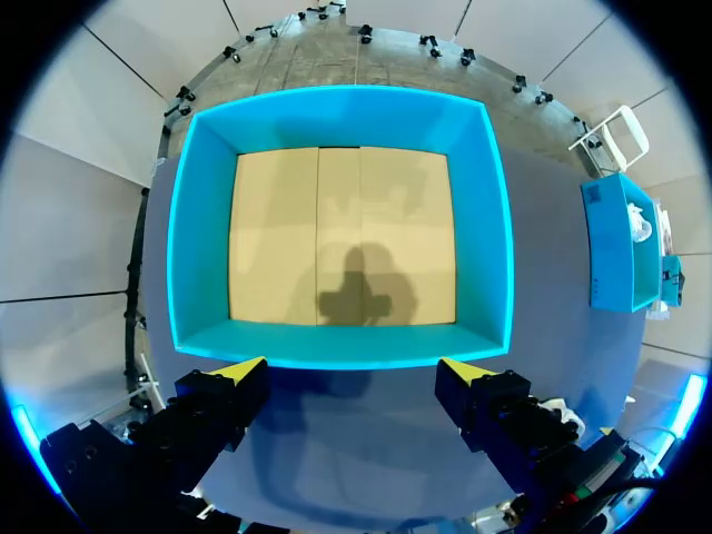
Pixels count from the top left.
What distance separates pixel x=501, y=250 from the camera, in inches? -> Its depth is about 8.5 inches.
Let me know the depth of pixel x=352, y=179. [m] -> 0.339 metres.
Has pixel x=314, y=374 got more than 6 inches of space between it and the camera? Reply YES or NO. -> YES.
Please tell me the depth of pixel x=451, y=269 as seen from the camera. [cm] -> Depth: 34.1 centimetres.
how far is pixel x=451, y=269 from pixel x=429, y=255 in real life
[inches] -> Best guess: 1.6 inches.
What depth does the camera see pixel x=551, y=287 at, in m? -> 0.346 metres.
